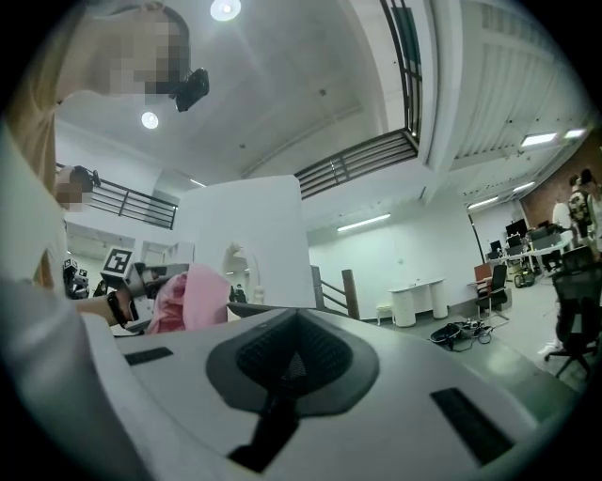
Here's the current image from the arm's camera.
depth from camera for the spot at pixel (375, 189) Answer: 244.3 cm
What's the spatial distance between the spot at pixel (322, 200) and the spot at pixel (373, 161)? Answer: 133.4 cm
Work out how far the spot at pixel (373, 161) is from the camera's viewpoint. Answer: 243.9 cm
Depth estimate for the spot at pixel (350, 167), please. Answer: 273.1 cm
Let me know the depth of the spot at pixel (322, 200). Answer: 292.3 cm
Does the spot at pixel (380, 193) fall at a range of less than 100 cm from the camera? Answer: no
